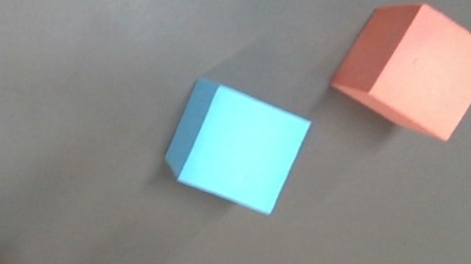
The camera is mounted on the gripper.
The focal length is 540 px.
Operator: Which of the orange cube at (416, 67) or the light blue block at (234, 147) does not have the other one to its right, from the camera's view?
Robot: the orange cube
Operator: If the robot grabbed the light blue block at (234, 147) when it meant to grab the orange cube at (416, 67), did it err to the left or right?
Robot: left
Operator: Tearing strips off a print of this image starting at its bottom, which of the orange cube at (416, 67) or the light blue block at (234, 147) is torn away first?
Robot: the light blue block
